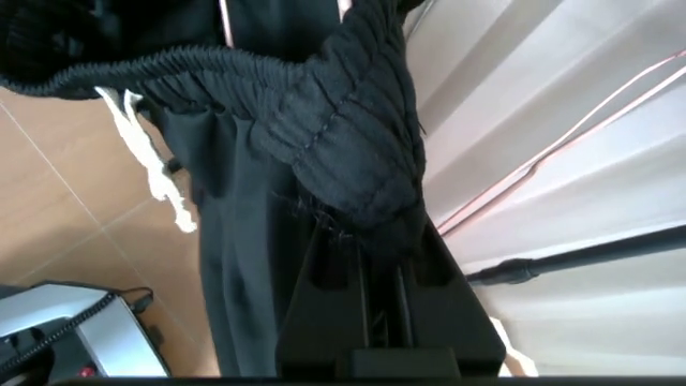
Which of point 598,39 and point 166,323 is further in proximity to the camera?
point 166,323

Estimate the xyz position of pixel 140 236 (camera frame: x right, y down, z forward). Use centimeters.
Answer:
(-59.7, 12.7, 101.4)

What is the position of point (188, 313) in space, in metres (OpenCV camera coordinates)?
(-0.453, 0.354, 1.006)

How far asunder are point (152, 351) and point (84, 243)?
15.91 inches

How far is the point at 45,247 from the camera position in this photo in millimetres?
913

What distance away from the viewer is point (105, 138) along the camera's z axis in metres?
1.07

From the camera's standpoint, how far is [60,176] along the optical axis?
0.98 meters

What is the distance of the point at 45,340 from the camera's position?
2.276 feet

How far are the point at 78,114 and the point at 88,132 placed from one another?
0.230 feet

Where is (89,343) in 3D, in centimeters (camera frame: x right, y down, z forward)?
(-54.5, 32.4, 73.0)

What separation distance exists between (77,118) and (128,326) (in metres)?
0.70

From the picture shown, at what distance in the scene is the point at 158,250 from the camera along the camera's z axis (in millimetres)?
1019

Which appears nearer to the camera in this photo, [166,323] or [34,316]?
[34,316]

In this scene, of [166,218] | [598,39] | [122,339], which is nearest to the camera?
[598,39]

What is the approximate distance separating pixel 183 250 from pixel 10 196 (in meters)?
0.47

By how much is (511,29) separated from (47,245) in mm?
1240

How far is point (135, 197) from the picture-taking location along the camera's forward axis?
3.422ft

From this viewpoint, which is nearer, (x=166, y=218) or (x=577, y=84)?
(x=577, y=84)

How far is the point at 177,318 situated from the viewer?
3.254ft

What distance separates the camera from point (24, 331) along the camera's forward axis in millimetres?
681

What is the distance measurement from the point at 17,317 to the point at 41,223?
1.155 ft

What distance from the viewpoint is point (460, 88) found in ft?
2.69

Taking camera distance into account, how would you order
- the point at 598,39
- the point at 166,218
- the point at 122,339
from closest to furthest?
the point at 598,39 < the point at 122,339 < the point at 166,218
